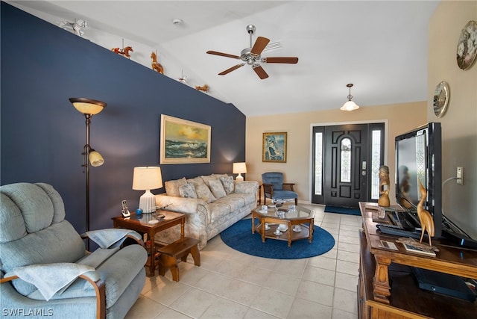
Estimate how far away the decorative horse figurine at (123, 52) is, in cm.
285.5
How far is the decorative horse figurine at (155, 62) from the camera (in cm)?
337.1
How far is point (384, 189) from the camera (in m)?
1.862
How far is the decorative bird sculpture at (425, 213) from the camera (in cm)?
110.0
